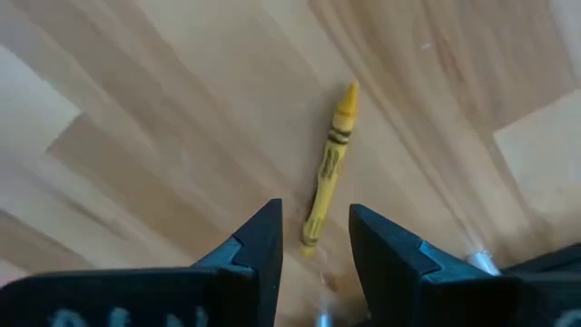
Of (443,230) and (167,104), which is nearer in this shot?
(167,104)

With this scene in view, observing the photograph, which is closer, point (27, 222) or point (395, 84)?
point (395, 84)

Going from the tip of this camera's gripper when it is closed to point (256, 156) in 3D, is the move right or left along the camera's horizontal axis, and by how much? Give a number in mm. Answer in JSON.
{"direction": "left", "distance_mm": 29}

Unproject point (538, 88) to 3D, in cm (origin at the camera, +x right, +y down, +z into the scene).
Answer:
(9.2, -2.9, 11.1)

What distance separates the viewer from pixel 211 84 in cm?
11.7

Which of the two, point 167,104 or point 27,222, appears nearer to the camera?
point 167,104

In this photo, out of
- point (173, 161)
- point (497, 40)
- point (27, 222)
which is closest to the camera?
point (497, 40)

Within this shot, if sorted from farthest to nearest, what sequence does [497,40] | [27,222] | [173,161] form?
1. [27,222]
2. [173,161]
3. [497,40]

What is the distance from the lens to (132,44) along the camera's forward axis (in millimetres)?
111

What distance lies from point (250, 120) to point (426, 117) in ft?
0.238

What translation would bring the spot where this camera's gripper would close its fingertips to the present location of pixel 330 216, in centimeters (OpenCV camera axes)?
(0.7, 0.8, 4.2)

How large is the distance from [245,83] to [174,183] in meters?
0.065

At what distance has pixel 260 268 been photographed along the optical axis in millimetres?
60

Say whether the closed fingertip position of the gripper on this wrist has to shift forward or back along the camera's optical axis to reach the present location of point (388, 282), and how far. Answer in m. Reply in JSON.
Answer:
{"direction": "back", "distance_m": 0.035}

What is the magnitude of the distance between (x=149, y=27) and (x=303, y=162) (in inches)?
3.16

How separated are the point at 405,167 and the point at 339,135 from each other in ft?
0.120

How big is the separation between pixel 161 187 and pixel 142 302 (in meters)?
0.121

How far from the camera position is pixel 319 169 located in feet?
0.441

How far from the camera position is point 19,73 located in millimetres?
118

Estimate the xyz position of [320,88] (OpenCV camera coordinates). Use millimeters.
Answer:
(9, -30, 116)

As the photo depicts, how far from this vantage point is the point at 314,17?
0.336 ft

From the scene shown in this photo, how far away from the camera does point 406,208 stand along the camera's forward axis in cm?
14.5

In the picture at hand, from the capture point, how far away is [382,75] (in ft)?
0.367

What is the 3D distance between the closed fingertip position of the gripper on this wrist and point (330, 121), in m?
0.039

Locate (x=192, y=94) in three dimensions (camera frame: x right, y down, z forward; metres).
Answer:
(-0.042, -0.029, 0.120)

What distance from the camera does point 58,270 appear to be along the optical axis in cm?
18.6
